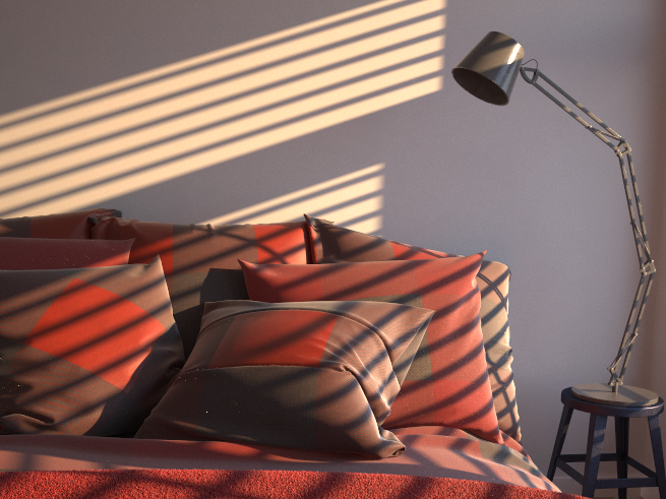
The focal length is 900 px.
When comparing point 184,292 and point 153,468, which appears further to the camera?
point 184,292

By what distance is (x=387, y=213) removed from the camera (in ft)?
10.4

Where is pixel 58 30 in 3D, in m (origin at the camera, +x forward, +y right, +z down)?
(3.00, -0.88, -0.71)

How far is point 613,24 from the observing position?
10.6 feet

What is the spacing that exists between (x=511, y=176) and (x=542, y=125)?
22cm

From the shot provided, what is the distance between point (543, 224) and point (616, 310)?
442 millimetres

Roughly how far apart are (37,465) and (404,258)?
4.55 ft

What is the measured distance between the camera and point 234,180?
3.11 meters

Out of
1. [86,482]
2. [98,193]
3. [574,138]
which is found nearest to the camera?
[86,482]

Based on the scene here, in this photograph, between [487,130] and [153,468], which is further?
[487,130]

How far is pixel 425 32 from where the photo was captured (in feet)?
10.3

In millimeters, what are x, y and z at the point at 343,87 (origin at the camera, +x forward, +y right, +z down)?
(3130, 37, -558)

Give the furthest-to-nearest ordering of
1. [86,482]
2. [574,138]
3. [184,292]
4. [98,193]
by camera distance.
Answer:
1. [574,138]
2. [98,193]
3. [184,292]
4. [86,482]

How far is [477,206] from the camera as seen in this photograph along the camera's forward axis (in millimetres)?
3222

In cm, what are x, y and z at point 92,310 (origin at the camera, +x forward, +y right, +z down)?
(236, -61, 16)

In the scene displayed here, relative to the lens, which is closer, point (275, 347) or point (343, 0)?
point (275, 347)

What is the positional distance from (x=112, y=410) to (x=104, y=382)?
0.23 ft

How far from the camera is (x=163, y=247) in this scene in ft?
9.08

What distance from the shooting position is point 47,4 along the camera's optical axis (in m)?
2.99

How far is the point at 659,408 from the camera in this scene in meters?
2.80

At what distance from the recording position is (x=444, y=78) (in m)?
3.17

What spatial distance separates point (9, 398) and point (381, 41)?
5.64 ft

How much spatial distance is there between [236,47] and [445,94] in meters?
0.74
